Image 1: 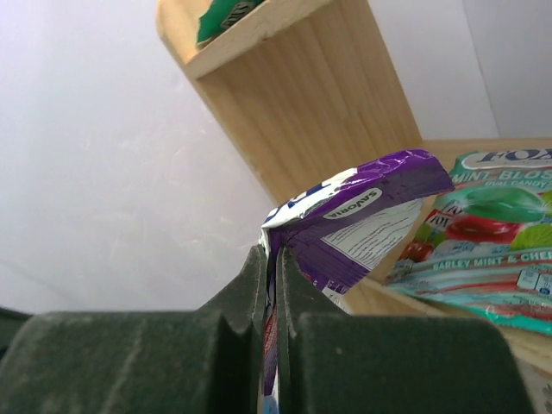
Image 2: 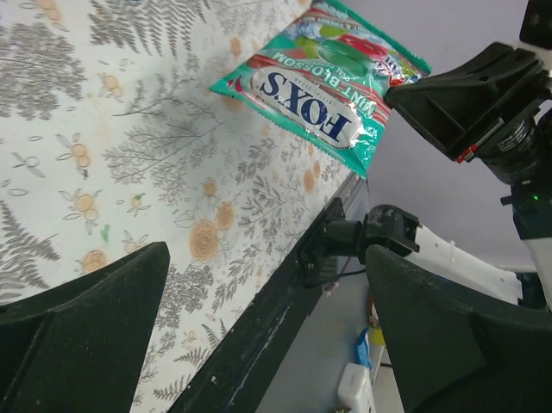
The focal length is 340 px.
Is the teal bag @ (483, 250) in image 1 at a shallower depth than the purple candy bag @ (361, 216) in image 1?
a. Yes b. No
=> b
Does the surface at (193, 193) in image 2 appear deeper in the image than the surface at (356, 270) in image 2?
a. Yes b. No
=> b
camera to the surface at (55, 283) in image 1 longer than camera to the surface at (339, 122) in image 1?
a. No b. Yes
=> b
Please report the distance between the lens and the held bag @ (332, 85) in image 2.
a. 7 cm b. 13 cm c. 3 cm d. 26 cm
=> d
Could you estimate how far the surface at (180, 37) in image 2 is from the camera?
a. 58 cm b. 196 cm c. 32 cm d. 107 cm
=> c
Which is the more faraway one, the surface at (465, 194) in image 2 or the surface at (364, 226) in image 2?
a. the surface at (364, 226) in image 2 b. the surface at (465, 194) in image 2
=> b
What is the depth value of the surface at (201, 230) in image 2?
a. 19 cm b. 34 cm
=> b
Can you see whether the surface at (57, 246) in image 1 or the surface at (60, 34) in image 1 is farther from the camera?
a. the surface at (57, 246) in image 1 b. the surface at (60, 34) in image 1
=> a
